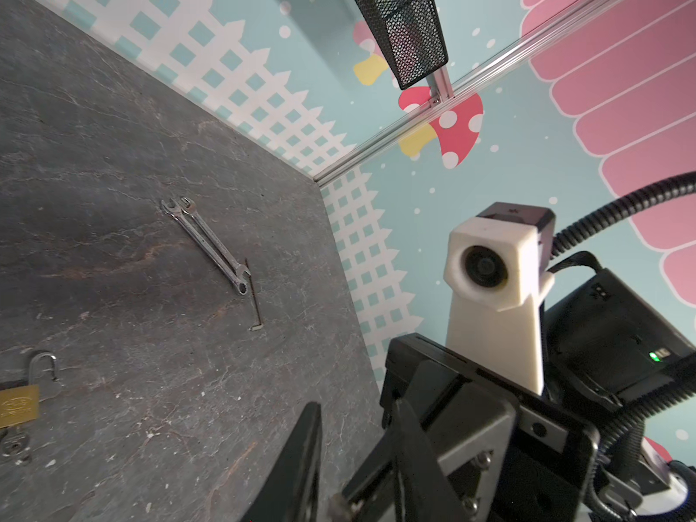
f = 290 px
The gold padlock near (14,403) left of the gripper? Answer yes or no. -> yes
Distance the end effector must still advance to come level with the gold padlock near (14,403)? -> 8.7 centimeters
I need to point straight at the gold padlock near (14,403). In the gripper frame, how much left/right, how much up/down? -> left 25.0 centimeters, then down 10.2 centimeters
